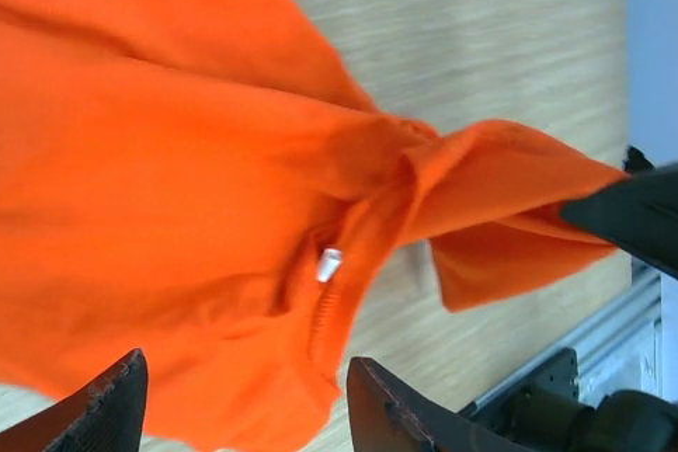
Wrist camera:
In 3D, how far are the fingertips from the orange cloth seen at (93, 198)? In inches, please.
7.0
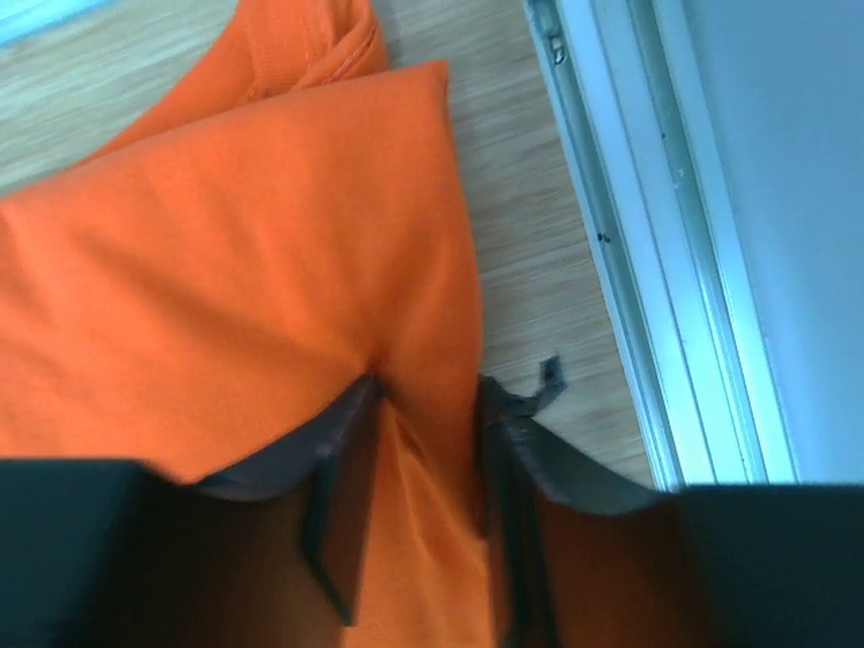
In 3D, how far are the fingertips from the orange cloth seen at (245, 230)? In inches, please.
2.6
